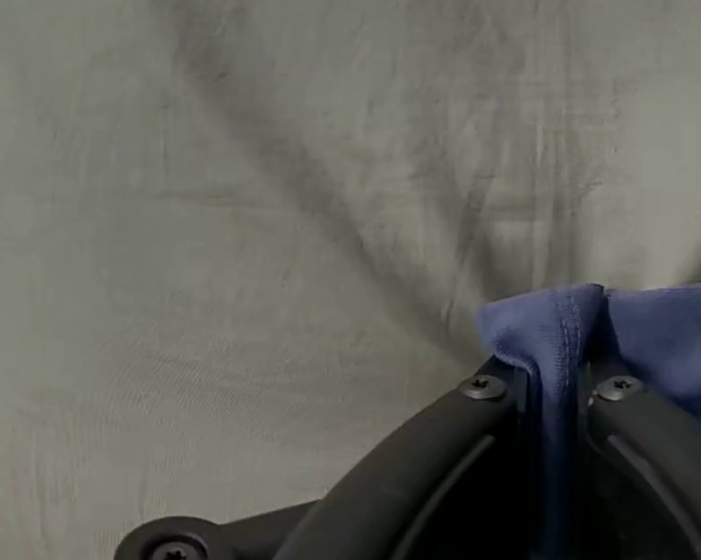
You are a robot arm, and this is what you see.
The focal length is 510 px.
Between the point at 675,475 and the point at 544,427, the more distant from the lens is the point at 544,427.
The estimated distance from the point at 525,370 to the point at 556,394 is 0.009 meters.
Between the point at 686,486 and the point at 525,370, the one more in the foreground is the point at 686,486.
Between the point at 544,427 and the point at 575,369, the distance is 0.013 meters.
